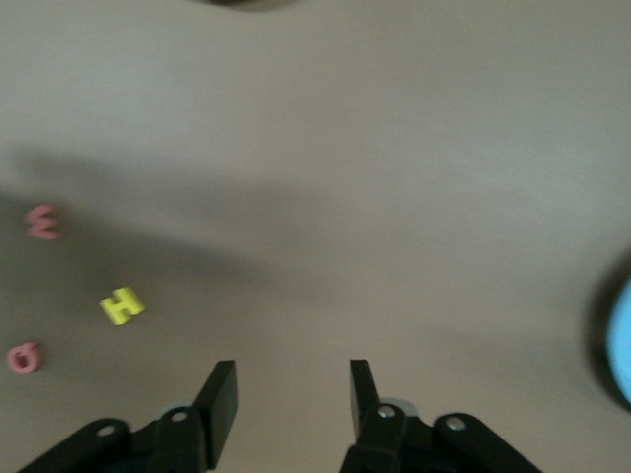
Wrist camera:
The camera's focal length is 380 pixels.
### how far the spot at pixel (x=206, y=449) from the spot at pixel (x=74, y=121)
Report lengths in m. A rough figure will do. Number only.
0.38

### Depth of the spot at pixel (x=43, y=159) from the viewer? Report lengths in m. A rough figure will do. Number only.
0.38

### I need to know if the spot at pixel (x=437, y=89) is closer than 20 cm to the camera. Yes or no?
no

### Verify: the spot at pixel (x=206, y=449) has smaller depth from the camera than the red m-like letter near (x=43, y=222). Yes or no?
yes

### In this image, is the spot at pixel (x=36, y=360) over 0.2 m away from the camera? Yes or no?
yes

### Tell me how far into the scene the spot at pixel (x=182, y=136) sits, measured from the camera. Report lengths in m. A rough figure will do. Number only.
0.36

